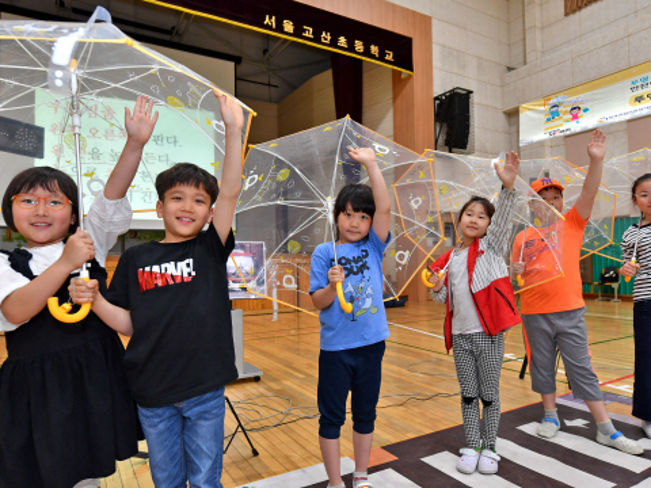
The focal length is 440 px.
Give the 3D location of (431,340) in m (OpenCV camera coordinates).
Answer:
(1.22, 1.11, 4.96)

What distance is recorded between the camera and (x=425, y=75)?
8983 mm

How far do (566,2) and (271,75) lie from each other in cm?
741

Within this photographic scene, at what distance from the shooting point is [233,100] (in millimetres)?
1257

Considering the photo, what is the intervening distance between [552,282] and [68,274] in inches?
81.9

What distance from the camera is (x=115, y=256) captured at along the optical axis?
629 centimetres

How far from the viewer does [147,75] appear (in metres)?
1.18

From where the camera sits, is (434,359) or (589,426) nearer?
(589,426)

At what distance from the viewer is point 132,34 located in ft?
30.0

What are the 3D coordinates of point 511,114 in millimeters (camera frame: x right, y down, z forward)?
(4413, -3064, 10251)

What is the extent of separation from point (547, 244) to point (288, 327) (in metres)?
4.55

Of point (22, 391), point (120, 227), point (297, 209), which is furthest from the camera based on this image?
point (297, 209)

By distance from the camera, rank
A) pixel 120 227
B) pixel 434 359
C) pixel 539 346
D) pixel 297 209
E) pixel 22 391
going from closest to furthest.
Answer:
pixel 22 391, pixel 120 227, pixel 297 209, pixel 539 346, pixel 434 359

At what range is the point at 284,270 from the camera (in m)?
1.93

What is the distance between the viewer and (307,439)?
2.32 m

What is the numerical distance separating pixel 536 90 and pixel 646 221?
8553 mm

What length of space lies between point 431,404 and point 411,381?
1.80ft

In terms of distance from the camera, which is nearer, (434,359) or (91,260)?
(91,260)

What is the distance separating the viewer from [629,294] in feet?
27.9

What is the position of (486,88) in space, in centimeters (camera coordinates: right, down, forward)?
(371, -358, 1001)

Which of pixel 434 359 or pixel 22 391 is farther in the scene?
pixel 434 359

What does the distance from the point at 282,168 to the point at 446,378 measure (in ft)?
7.69

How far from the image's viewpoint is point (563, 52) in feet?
30.1
